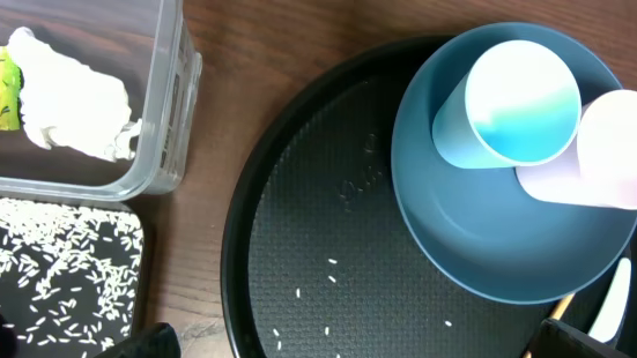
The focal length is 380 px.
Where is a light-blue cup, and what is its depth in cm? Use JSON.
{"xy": [506, 121], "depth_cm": 26.9}
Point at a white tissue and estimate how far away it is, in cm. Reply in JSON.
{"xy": [74, 110], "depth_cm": 23.4}
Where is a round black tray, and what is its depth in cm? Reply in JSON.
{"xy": [313, 214], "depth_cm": 28.4}
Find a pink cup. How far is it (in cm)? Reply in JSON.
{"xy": [614, 171], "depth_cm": 23.5}
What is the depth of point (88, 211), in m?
0.254
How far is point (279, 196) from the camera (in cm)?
27.9
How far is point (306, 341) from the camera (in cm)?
27.8
